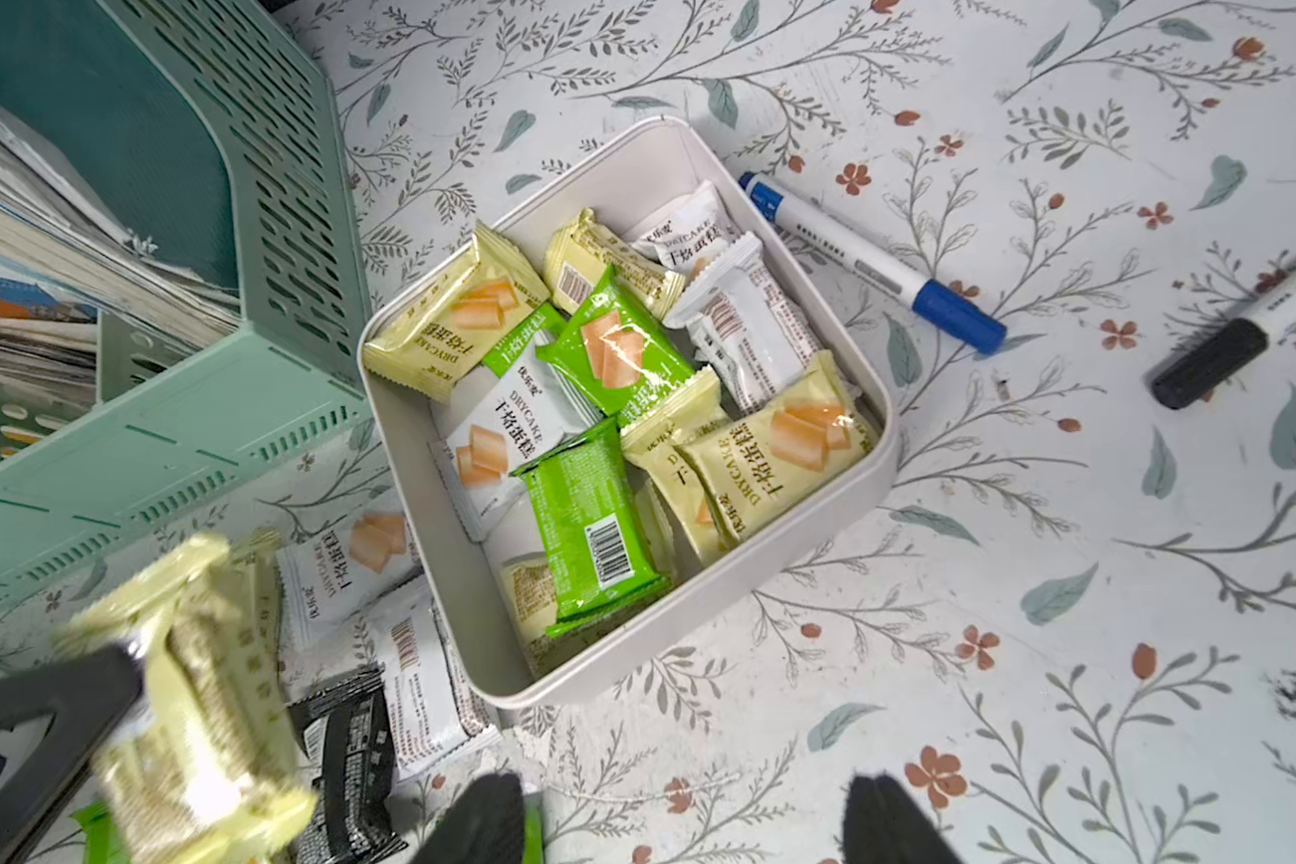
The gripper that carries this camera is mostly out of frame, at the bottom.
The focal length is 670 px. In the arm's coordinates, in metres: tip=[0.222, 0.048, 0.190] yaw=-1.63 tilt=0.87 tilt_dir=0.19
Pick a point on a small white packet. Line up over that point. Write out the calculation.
Small white packet: at (749, 329)
Spot straight below the gripper: (823, 748)
Gap right in the image ≈ -0.018 m
Gap up in the image ≈ 0.151 m
Image right, in the arm's axes = (cos(yaw), sin(yaw)) = (cos(-1.63), sin(-1.63)) = (-0.059, -0.998)
Image up, in the arm's axes = (-sin(yaw), cos(yaw)) = (0.998, -0.059)
Move = gap right * image right + gap up * image up = -0.018 * (-0.059, -0.998) + 0.151 * (0.998, -0.059) = (0.152, 0.009) m
Goal = tip + move = (0.222, 0.048) + (0.152, 0.009) = (0.374, 0.057) m
Length of the move = sqrt(0.152^2 + 0.009^2) = 0.152 m
Lined up already (within 0.02 m)? 0.152 >= 0.02, so no
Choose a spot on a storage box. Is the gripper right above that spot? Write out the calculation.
Storage box: at (655, 159)
Spot straight below the gripper: (823, 748)
Gap right in the image ≈ -0.062 m
Gap up in the image ≈ 0.244 m
Image right, in the arm's axes = (cos(yaw), sin(yaw)) = (cos(-1.63), sin(-1.63)) = (-0.059, -0.998)
Image up, in the arm's axes = (-sin(yaw), cos(yaw)) = (0.998, -0.059)
Move = gap right * image right + gap up * image up = -0.062 * (-0.059, -0.998) + 0.244 * (0.998, -0.059) = (0.247, 0.047) m
Goal = tip + move = (0.222, 0.048) + (0.247, 0.047) = (0.469, 0.095) m
Length of the move = sqrt(0.247^2 + 0.047^2) = 0.251 m
Lined up (within 0.02 m)? 0.251 >= 0.02, so no
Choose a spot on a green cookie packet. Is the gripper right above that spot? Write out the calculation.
Green cookie packet: at (609, 574)
Spot straight below the gripper: (823, 748)
Gap right in the image ≈ -0.077 m
Gap up in the image ≈ 0.059 m
Image right, in the arm's axes = (cos(yaw), sin(yaw)) = (cos(-1.63), sin(-1.63)) = (-0.059, -0.998)
Image up, in the arm's axes = (-sin(yaw), cos(yaw)) = (0.998, -0.059)
Move = gap right * image right + gap up * image up = -0.077 * (-0.059, -0.998) + 0.059 * (0.998, -0.059) = (0.063, 0.073) m
Goal = tip + move = (0.222, 0.048) + (0.063, 0.073) = (0.285, 0.121) m
Length of the move = sqrt(0.063^2 + 0.073^2) = 0.096 m
Lined up (within 0.02 m)? 0.096 >= 0.02, so no
